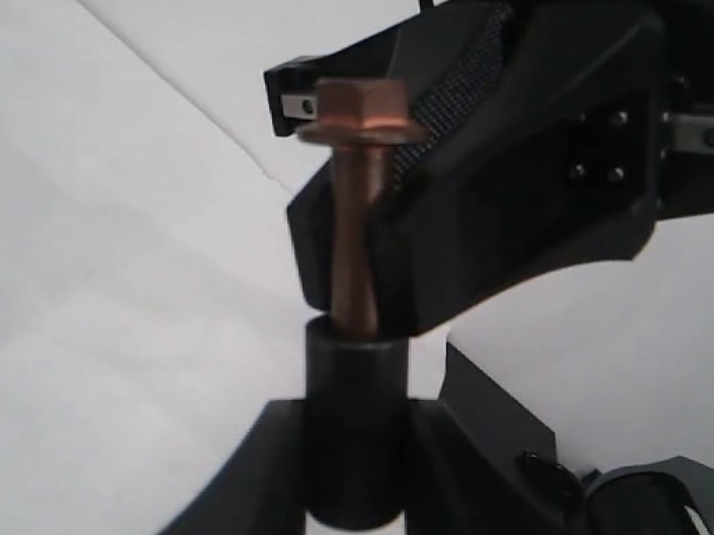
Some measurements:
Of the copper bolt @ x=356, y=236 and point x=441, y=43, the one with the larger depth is point x=441, y=43.
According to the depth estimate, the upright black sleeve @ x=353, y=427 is 4.2 inches from the camera.
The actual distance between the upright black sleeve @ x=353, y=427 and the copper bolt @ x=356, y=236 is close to 1.2 inches.
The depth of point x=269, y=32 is 26.1 inches.
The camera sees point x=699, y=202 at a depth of 5.6 inches.
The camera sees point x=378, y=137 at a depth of 3.9 inches.
